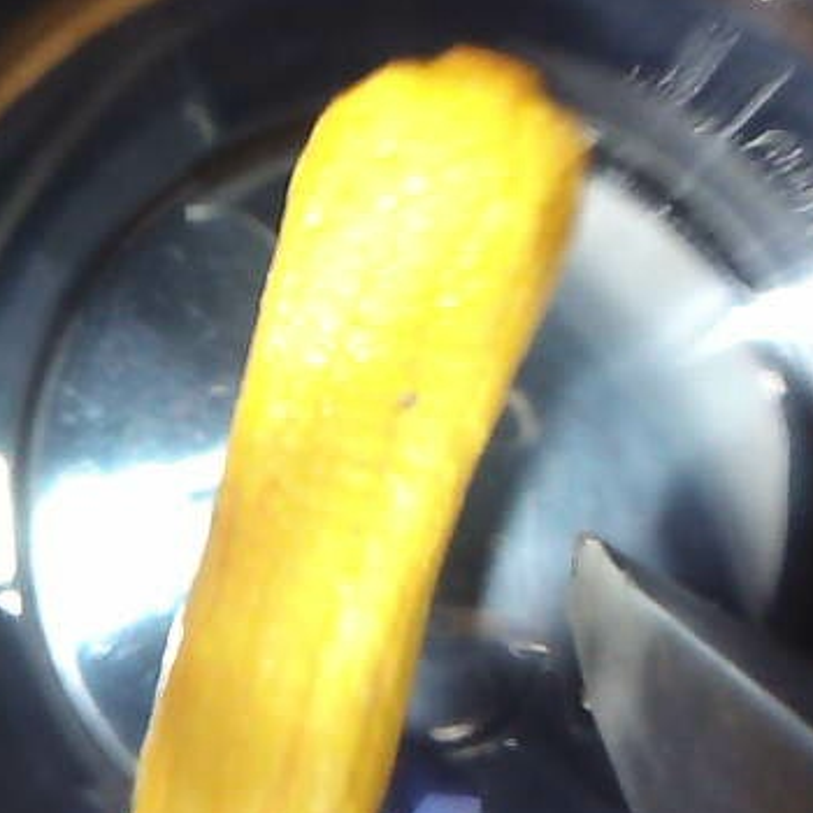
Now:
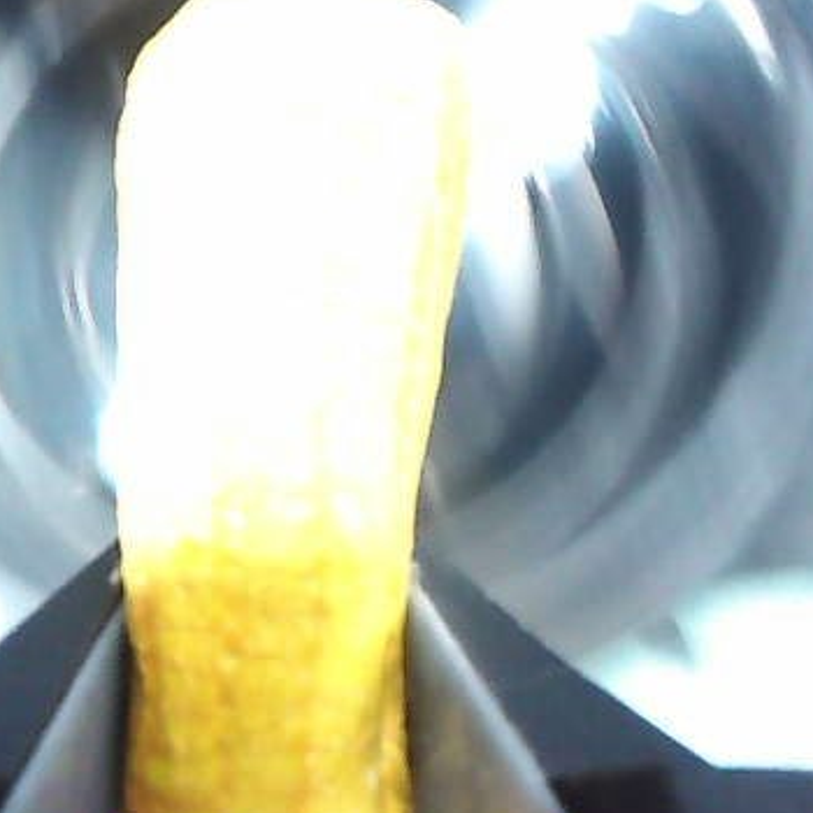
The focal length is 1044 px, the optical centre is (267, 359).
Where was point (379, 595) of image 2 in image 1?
moved
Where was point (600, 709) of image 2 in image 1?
on the gripper
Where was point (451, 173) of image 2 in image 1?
moved
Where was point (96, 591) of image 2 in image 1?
on the gripper
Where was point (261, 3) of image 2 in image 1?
moved
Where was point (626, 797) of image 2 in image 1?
on the gripper
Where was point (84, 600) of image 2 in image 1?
on the gripper
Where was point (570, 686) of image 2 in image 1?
on the gripper
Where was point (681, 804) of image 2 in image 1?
on the gripper
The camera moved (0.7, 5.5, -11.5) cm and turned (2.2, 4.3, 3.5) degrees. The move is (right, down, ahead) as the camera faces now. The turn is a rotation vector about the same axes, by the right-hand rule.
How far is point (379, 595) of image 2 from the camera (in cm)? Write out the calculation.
In image 1: it moved, so can't triangulate
Depth ~ 11.1 cm
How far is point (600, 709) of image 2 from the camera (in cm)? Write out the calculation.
In image 1: it moves with the camera, so can't triangulate
Depth ~ 9.0 cm
